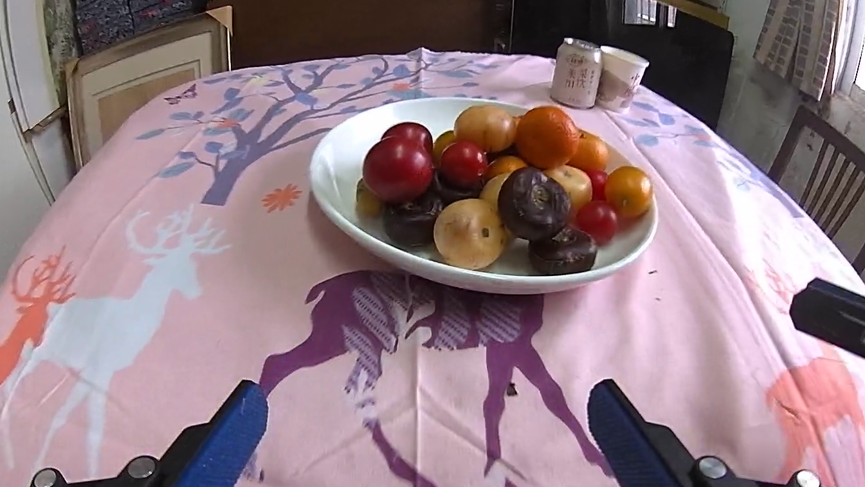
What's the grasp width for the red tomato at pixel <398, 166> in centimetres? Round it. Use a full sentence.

For the red tomato at pixel <398, 166>, the width is 4 centimetres.

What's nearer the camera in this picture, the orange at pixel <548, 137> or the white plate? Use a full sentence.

For the orange at pixel <548, 137> versus the white plate, closer to the camera is the orange.

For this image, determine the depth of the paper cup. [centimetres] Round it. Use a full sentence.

The scene depth at the paper cup is 44 centimetres.

